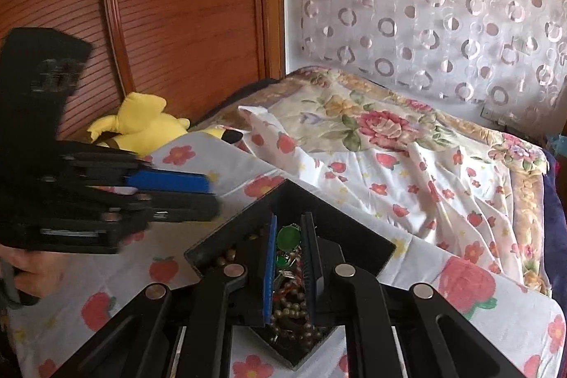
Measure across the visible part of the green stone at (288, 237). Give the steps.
Real size ≈ 1.3 cm
Endpoints: (288, 225), (288, 252)
Apparent size = 252 - 225 = 27 px
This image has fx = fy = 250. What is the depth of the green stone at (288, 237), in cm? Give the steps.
Distance from the camera = focal length * real size / apparent size = 250 * 1.3 / 27 = 12.0 cm
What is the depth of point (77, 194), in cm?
9.6
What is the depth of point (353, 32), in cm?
175.6
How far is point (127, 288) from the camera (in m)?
0.208
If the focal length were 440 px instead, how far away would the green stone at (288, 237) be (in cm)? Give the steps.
Distance from the camera = focal length * real size / apparent size = 440 * 1.3 / 27 = 21.2 cm
